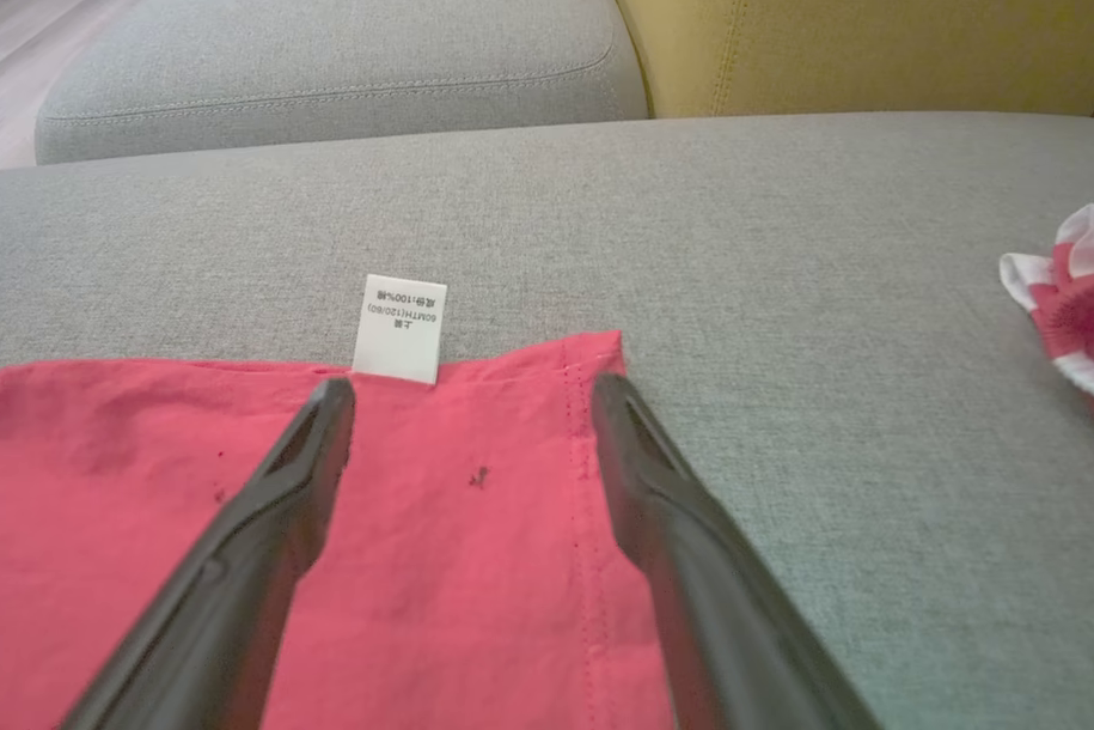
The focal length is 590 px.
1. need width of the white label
28 mm
